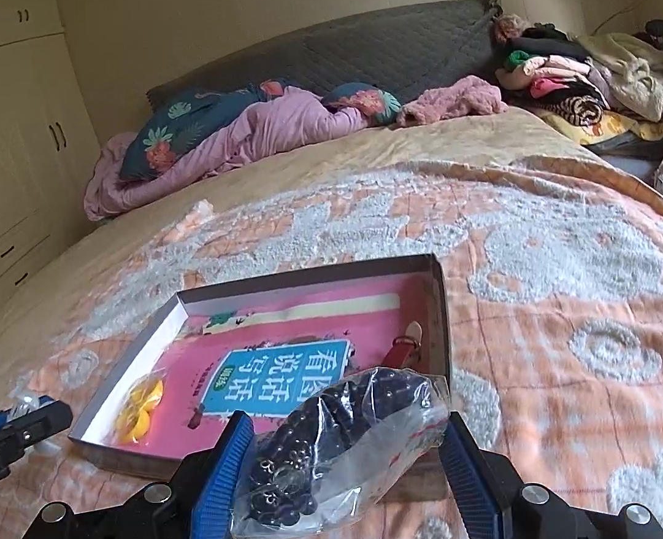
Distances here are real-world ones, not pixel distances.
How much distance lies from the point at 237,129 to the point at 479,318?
1434mm

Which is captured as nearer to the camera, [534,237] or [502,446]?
[502,446]

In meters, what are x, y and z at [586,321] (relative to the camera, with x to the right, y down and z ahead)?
(0.206, 0.035, 0.252)

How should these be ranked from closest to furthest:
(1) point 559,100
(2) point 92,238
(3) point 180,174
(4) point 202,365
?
(4) point 202,365
(1) point 559,100
(2) point 92,238
(3) point 180,174

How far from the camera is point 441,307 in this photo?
28.6cm

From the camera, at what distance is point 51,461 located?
263mm

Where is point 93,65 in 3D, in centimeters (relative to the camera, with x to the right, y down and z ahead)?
(-182.4, -166.0, 217.6)

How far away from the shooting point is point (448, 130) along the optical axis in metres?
1.099

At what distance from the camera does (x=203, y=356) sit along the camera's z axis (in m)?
0.358

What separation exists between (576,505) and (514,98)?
1.771 metres

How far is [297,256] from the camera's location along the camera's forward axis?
519 millimetres

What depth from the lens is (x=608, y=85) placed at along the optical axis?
110.5 centimetres

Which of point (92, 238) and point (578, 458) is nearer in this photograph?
point (578, 458)

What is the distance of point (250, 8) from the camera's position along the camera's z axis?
6.256ft

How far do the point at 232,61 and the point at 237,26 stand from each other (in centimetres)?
30.3

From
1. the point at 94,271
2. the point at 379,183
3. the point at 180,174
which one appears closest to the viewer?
the point at 379,183

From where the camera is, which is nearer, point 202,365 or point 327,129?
point 202,365

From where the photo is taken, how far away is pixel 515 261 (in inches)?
14.49

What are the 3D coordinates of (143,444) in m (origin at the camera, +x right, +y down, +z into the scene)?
(-0.162, 0.142, 0.267)

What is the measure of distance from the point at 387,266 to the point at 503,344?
0.140 meters

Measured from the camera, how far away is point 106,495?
0.224 meters

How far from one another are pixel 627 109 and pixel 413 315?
1549 mm

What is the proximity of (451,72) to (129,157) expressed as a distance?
158.6 centimetres
